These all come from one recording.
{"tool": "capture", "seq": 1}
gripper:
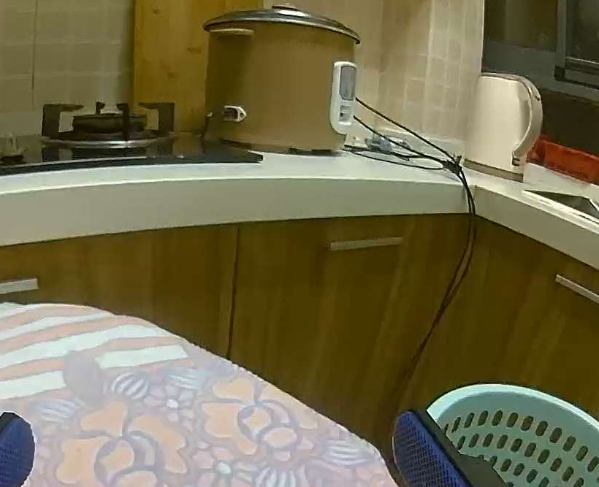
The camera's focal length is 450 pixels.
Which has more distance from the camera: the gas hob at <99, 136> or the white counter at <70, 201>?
gas hob
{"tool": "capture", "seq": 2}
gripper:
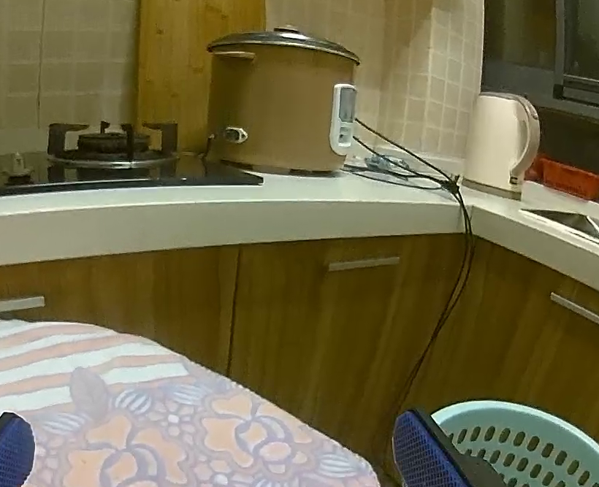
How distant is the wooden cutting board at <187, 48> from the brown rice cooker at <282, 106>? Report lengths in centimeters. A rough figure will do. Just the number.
38
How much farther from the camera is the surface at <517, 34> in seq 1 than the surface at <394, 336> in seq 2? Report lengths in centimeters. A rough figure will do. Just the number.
50
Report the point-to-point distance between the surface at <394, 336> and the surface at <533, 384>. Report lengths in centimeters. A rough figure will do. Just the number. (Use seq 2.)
27
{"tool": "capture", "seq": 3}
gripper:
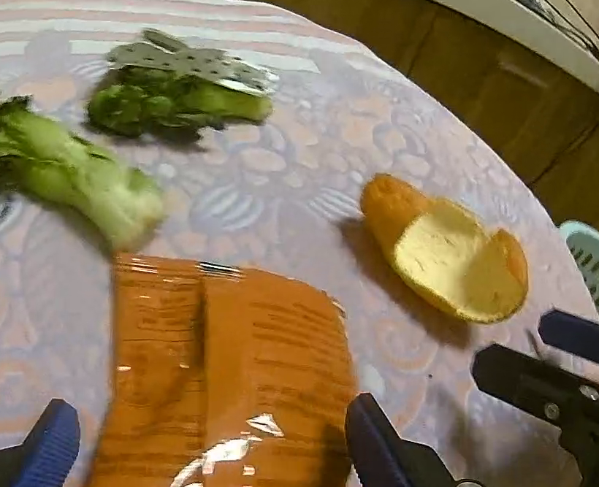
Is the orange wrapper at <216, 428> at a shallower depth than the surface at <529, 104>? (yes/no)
Yes
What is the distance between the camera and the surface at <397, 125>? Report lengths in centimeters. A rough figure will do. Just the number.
29
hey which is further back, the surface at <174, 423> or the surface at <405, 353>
surface at <405, 353>
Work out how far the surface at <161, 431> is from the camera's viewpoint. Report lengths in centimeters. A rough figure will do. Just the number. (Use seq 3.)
10
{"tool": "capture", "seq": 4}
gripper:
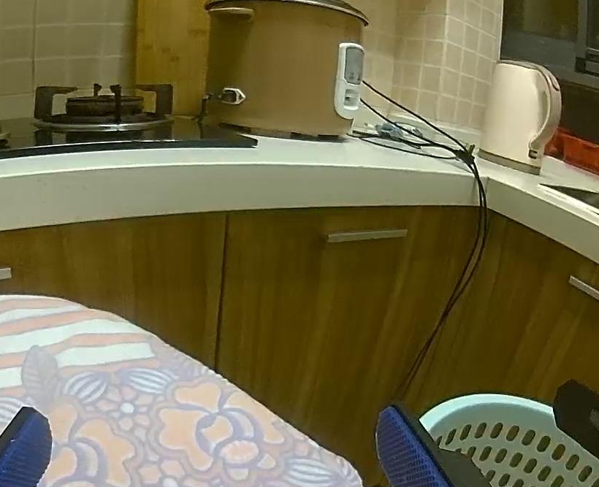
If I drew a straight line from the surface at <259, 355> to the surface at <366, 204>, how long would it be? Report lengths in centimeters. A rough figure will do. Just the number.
24
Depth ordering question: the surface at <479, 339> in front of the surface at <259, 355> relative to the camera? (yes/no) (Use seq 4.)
No
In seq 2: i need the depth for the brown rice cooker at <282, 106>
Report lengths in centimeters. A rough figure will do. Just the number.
70
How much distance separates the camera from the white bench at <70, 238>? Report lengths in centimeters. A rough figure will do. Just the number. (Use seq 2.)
39
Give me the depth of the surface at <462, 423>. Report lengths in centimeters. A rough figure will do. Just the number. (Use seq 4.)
39
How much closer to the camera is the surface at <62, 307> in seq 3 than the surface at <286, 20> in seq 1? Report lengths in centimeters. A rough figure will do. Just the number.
51
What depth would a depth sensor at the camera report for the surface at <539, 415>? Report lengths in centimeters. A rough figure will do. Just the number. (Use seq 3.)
13
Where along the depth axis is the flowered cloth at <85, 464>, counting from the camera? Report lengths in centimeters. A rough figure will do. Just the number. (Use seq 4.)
20
